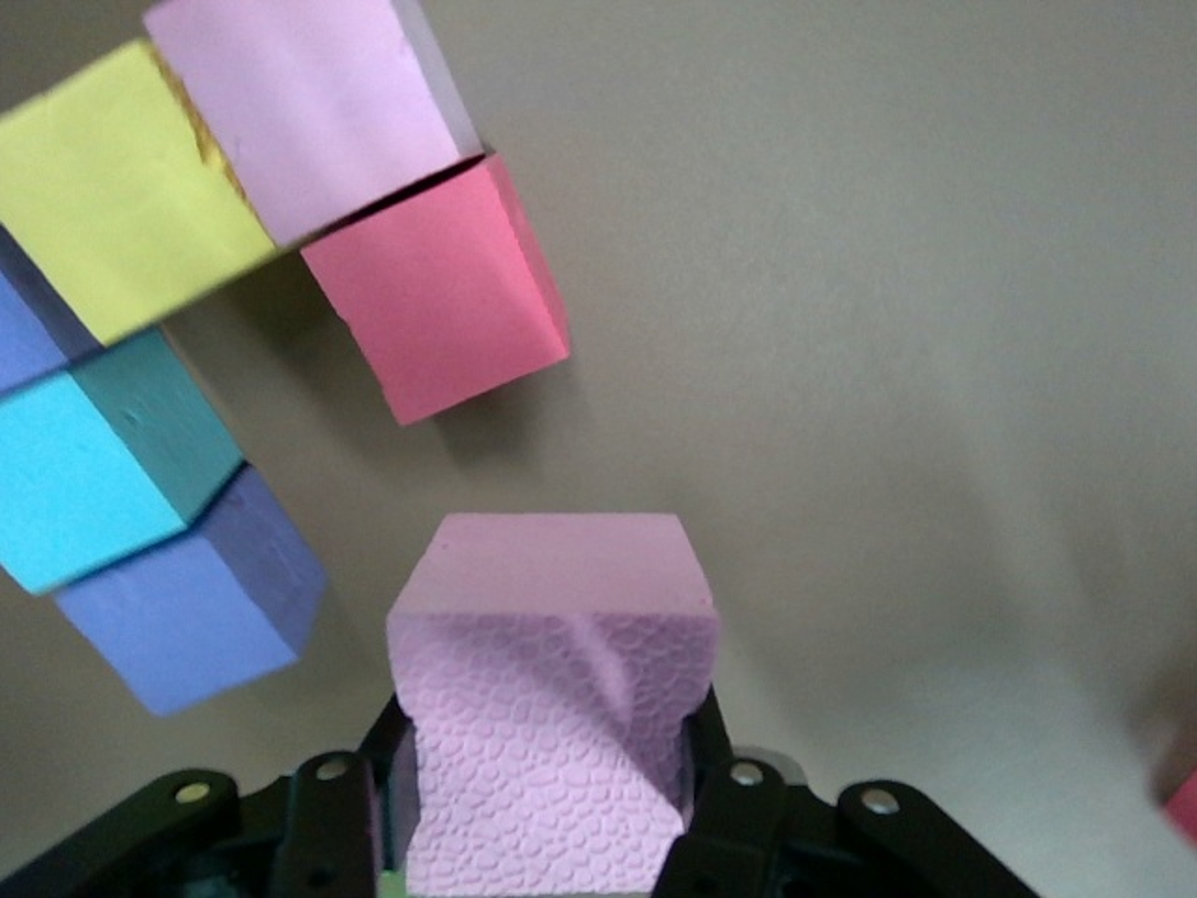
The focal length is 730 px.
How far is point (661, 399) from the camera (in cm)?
28.8
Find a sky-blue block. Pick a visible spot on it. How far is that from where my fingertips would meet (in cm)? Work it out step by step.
Where the fingertips would meet: at (558, 731), depth ≈ 16.4 cm
Sky-blue block: at (94, 487), depth ≈ 22.6 cm
Forward = object depth - fingertip depth = 22.6 - 16.4 = 6.2 cm
Right of the fingertips ≈ -15.0 cm
Down from the fingertips ≈ -5.3 cm
Total distance = sqrt(forward^2 + right^2 + down^2) = sqrt(6.2^2 + (-15.0)^2 + (-5.3)^2) = 17.1 cm
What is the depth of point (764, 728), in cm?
36.6
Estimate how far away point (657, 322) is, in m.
0.28
